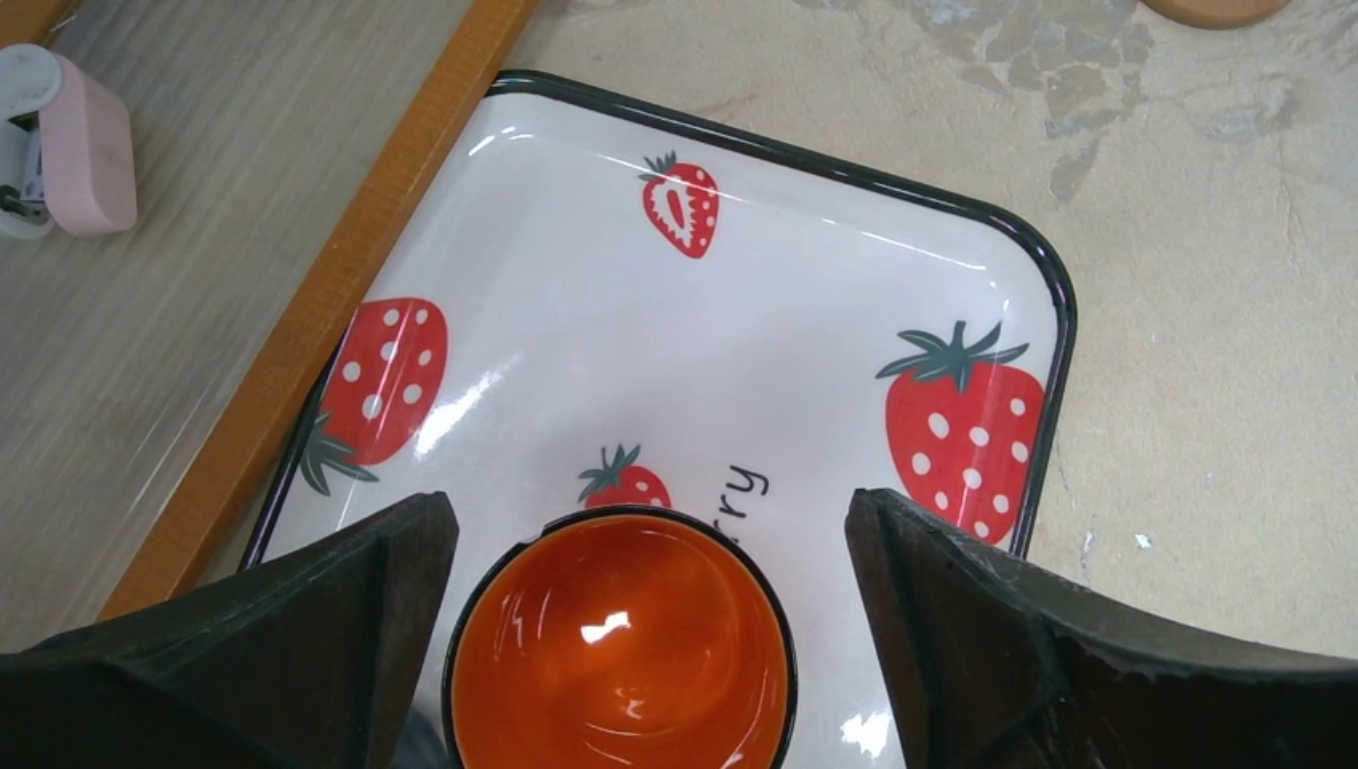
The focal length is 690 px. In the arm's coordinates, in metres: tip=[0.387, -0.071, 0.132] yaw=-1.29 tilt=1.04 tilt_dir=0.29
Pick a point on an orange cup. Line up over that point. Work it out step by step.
Orange cup: at (620, 665)
Spot straight below the gripper: (659, 512)
Gap right in the picture ≈ -0.017 m
Gap up in the picture ≈ -0.052 m
Picture right, in the arm's axes = (cos(yaw), sin(yaw)) = (cos(-1.29), sin(-1.29)) = (0.277, -0.961)
Picture up, in the arm's axes = (-sin(yaw), cos(yaw)) = (0.961, 0.277)
Move = gap right × picture right + gap up × picture up = -0.017 × (0.277, -0.961) + (-0.052) × (0.961, 0.277) = (-0.055, 0.002) m
New position = tip + move = (0.387, -0.071) + (-0.055, 0.002) = (0.332, -0.069) m
Length of the move = √((-0.055)² + 0.002²) = 0.055 m
Lined up already (within 0.02 m)? 0.055 ≥ 0.02, so no
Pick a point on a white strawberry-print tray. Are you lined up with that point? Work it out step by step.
White strawberry-print tray: at (695, 321)
Spot straight below the gripper: (659, 512)
Gap right in the picture ≈ 0.008 m
Gap up in the picture ≈ 0.076 m
Picture right, in the arm's axes = (cos(yaw), sin(yaw)) = (cos(-1.29), sin(-1.29)) = (0.277, -0.961)
Picture up, in the arm's axes = (-sin(yaw), cos(yaw)) = (0.961, 0.277)
Move = gap right × picture right + gap up × picture up = 0.008 × (0.277, -0.961) + 0.076 × (0.961, 0.277) = (0.075, 0.013) m
New position = tip + move = (0.387, -0.071) + (0.075, 0.013) = (0.462, -0.058) m
Length of the move = √(0.075² + 0.013²) = 0.076 m
Lined up (within 0.02 m)? 0.076 ≥ 0.02, so no
